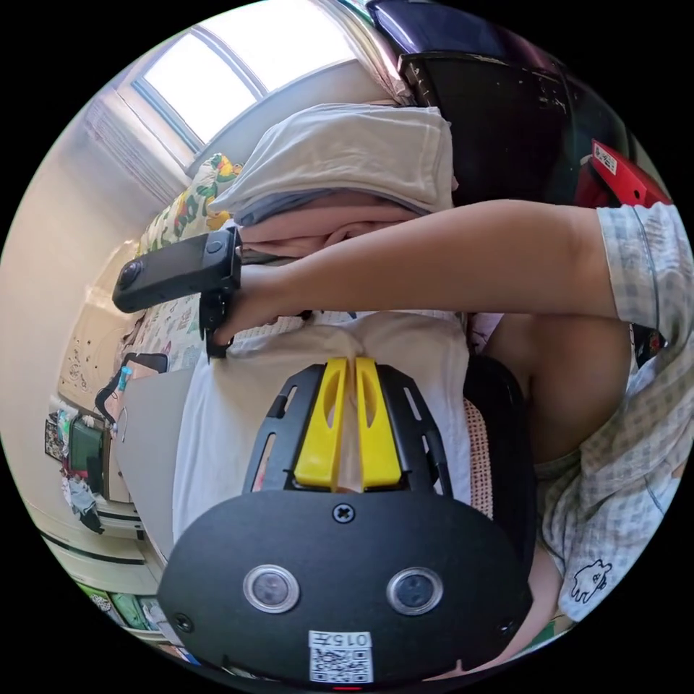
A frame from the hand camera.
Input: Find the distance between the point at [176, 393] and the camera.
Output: Approx. 37.0cm
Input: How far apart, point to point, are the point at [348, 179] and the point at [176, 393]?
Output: Approx. 54.7cm
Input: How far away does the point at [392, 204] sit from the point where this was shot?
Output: Approx. 25.8cm
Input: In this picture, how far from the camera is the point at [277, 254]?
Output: Approx. 35.0cm
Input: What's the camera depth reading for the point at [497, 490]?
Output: Approx. 13.4cm
